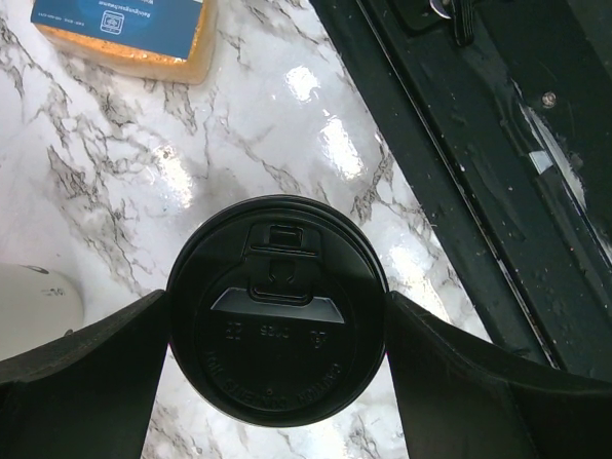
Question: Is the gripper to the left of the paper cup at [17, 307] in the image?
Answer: no

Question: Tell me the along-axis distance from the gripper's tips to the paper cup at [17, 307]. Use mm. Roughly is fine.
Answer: 25

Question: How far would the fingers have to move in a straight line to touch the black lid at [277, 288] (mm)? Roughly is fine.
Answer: 7

